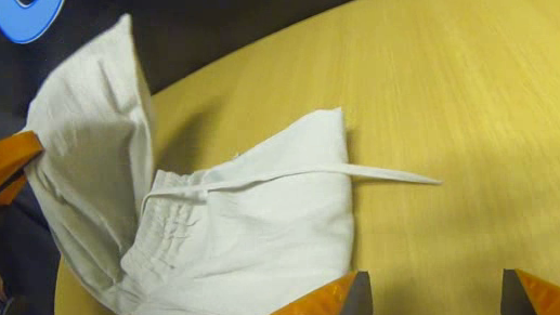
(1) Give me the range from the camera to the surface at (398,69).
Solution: 0.400 m.
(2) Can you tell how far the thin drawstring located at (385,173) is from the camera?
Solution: 0.288 m.
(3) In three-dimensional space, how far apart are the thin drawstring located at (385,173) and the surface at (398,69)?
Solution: 0.188 m.
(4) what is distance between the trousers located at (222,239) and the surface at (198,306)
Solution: 0.079 m.
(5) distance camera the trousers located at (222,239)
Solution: 0.328 m.
